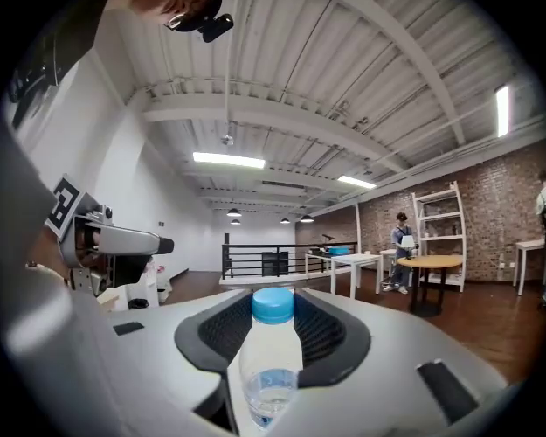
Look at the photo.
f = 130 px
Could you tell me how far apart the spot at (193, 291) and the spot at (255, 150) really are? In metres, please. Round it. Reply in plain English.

3.4 m

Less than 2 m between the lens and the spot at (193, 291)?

No.

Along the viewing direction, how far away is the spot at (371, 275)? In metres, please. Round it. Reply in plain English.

Maybe 3.2 m.

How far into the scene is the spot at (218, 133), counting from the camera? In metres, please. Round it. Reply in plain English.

Looks like 2.2 m.

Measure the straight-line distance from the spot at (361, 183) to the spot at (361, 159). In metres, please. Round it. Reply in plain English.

It's about 0.6 m.

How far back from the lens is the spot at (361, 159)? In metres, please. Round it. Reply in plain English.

About 2.9 m.

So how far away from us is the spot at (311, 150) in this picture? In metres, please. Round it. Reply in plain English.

Approximately 2.8 m.

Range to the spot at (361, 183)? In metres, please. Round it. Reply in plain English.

It's about 2.9 m away.

